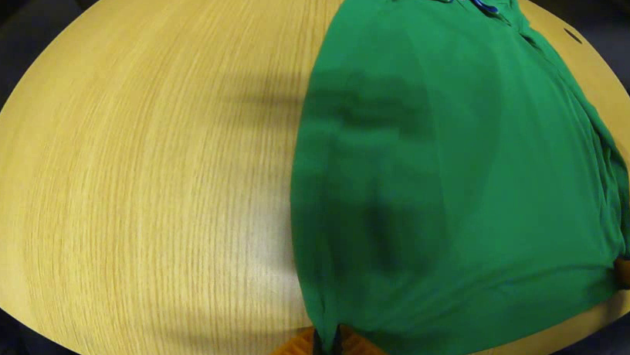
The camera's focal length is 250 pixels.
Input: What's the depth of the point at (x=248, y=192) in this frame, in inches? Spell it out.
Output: five inches
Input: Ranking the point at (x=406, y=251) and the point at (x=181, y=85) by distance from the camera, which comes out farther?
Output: the point at (x=181, y=85)
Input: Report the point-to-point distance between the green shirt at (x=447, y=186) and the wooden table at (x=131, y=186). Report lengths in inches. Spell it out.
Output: eight inches
